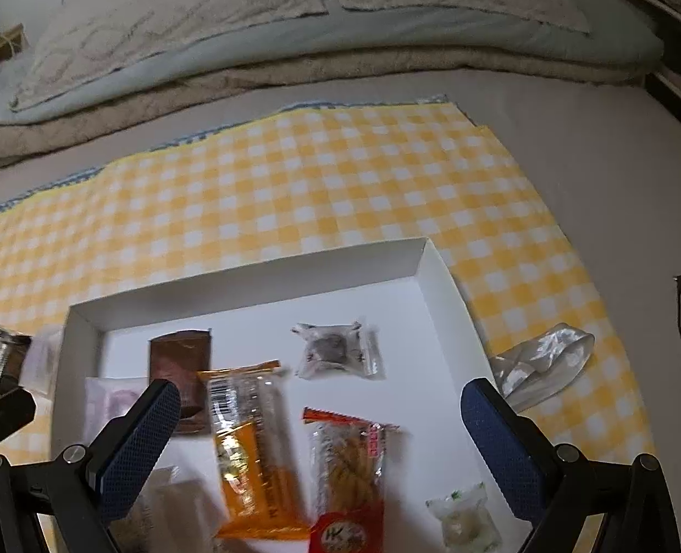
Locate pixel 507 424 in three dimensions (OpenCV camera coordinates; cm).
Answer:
(4.7, 4.0, 7.9)

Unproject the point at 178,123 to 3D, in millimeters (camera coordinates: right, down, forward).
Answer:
(-270, -264, 487)

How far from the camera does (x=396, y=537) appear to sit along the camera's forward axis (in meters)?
0.173

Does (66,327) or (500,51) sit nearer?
(66,327)

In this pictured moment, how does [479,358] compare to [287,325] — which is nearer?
[479,358]

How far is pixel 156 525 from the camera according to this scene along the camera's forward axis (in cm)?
15.3

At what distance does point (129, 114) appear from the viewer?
0.485 metres

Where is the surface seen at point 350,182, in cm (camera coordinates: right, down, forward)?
(1.1, -10.0, 34.9)

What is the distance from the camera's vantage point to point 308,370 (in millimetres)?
239

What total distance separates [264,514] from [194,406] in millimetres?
93

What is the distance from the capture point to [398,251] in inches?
10.36

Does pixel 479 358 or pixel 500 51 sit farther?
pixel 500 51

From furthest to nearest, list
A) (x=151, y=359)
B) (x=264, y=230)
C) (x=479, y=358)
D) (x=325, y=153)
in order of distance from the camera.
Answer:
(x=325, y=153), (x=264, y=230), (x=151, y=359), (x=479, y=358)

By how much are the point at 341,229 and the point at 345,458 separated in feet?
0.664

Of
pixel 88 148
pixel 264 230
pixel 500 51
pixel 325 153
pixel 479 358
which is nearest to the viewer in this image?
pixel 479 358

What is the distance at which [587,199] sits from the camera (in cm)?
36.1

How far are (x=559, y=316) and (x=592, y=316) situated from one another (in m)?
0.041

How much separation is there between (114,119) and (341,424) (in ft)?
2.093

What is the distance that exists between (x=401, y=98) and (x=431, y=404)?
47.2cm

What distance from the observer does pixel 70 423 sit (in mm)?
184

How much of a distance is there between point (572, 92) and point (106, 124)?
978mm

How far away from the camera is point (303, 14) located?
0.482 m

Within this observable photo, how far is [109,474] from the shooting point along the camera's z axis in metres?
0.056
